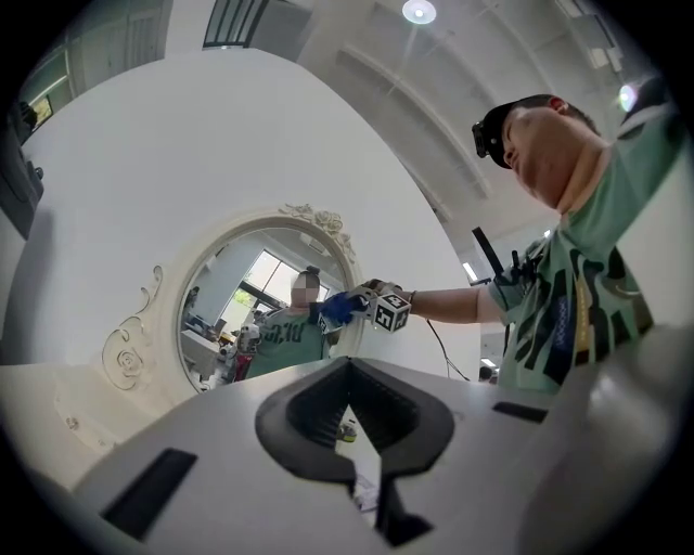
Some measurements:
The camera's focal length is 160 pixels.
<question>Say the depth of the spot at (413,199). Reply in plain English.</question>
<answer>I'd say 1.122 m.</answer>
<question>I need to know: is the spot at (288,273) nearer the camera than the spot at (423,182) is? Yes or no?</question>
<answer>yes</answer>
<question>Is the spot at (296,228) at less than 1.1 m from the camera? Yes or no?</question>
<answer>yes</answer>
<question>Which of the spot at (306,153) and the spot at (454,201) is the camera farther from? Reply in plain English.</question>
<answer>The spot at (454,201).</answer>
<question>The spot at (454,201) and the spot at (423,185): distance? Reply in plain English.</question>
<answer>Looks like 1.064 m.</answer>
